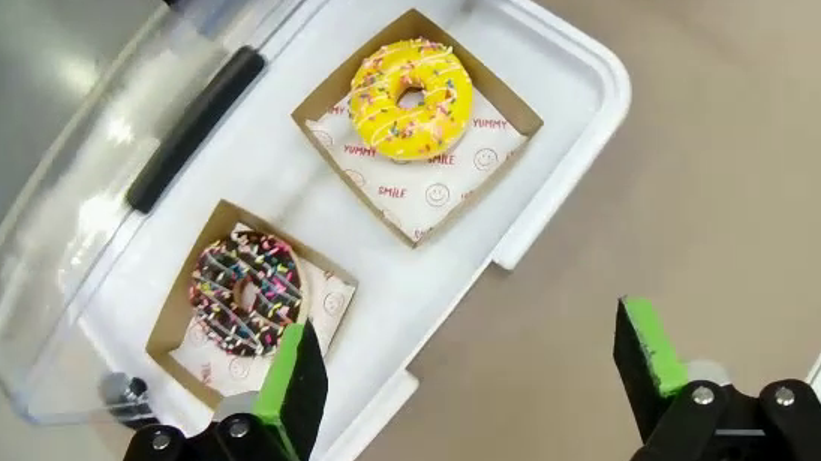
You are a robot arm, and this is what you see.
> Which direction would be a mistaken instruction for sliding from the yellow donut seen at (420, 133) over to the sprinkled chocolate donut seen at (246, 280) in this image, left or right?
right
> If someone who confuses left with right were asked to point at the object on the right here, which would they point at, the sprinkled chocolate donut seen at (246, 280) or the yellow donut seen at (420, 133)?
the sprinkled chocolate donut
